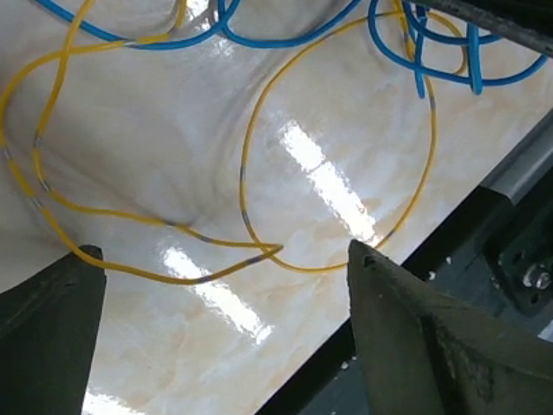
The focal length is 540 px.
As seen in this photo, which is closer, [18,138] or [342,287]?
[18,138]

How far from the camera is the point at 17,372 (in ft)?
0.285

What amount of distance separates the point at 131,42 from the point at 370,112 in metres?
0.088

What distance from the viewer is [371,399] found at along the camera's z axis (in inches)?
5.09

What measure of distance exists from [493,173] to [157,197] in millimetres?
163

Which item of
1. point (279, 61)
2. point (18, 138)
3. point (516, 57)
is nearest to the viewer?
point (18, 138)

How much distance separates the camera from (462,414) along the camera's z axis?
0.265 feet

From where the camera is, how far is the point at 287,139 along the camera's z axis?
0.171 metres

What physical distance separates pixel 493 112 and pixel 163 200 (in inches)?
5.54

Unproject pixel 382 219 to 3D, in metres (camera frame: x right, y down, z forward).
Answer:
(0.041, 0.005, 0.214)

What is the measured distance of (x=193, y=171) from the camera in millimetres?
157

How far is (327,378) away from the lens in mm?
241

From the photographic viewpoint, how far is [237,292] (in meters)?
0.189

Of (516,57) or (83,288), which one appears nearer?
(83,288)

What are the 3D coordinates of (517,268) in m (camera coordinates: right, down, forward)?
(0.113, 0.028, 0.266)

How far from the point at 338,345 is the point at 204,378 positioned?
6.5cm

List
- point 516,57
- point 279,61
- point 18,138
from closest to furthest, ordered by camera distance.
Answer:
point 18,138 < point 279,61 < point 516,57

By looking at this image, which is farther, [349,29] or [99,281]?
[349,29]

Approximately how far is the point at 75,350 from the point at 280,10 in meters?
0.104

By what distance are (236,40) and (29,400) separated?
10.1 centimetres

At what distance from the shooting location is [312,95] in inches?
6.64

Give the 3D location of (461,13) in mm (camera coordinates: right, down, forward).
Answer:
(34, -36, 101)

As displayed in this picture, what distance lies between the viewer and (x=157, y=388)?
0.189m
